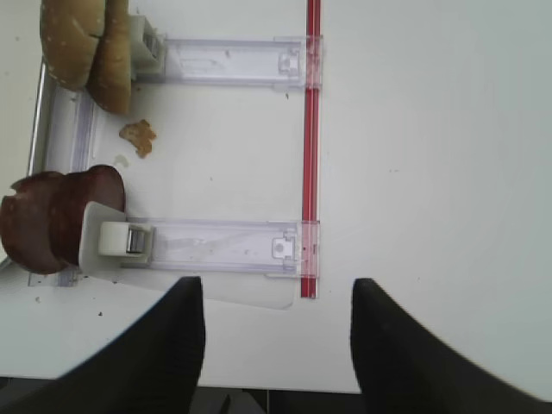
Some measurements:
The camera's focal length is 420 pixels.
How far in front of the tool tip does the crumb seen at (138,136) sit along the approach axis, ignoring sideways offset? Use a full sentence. The forward offset of the crumb seen at (138,136) from the gripper's fingertips along the gripper's pointing direction is 19.7 centimeters.
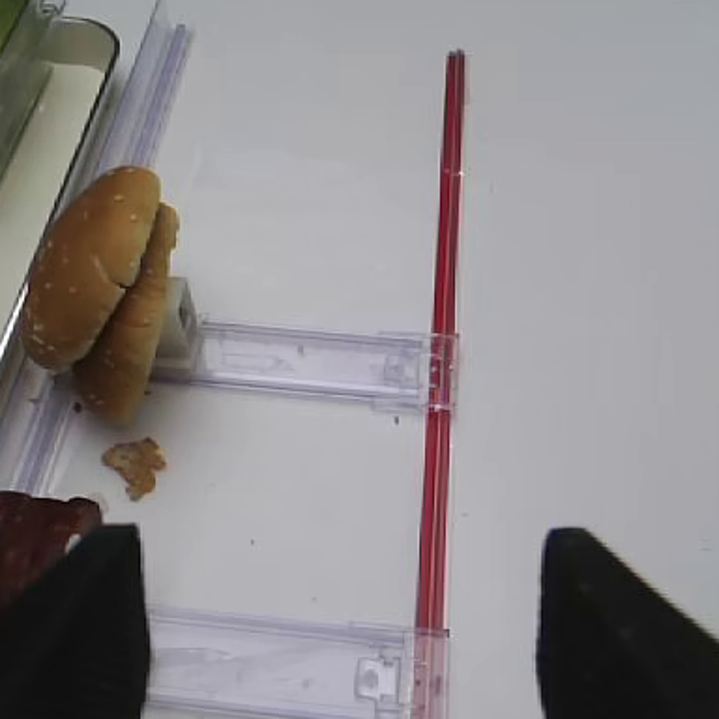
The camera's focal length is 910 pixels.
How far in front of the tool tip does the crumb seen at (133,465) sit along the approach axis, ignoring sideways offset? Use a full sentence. The forward offset of the crumb seen at (133,465) from the gripper's fingertips along the gripper's pointing direction is 23.0 centimeters.
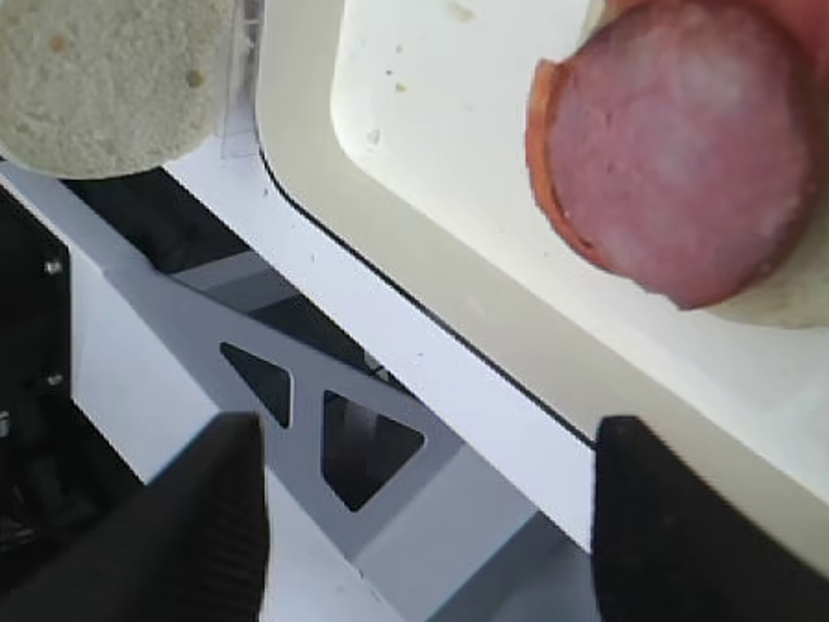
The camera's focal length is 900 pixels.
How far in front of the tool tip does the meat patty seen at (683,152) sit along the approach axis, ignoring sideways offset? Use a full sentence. The forward offset of the meat patty seen at (683,152) from the gripper's fingertips along the gripper's pointing direction is 6.2 centimeters.
